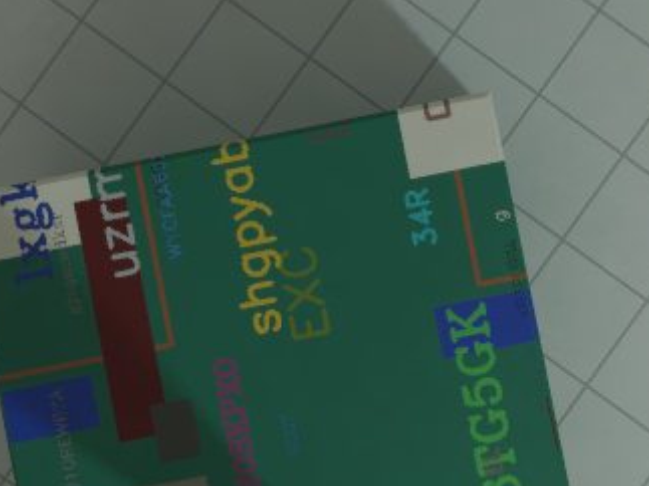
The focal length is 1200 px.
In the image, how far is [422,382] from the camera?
170 mm

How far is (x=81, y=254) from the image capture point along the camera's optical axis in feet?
0.569

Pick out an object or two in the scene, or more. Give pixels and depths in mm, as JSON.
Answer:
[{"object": "box", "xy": [282, 386], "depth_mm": 172}]

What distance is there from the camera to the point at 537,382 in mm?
169

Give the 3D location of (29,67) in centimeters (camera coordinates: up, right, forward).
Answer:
(3.1, -5.1, 21.2)

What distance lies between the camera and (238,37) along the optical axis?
0.684ft

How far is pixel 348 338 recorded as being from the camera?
0.171 metres

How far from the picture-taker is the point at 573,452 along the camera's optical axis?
0.207m

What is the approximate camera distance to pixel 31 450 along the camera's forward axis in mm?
176

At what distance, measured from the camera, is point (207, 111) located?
21.0 centimetres
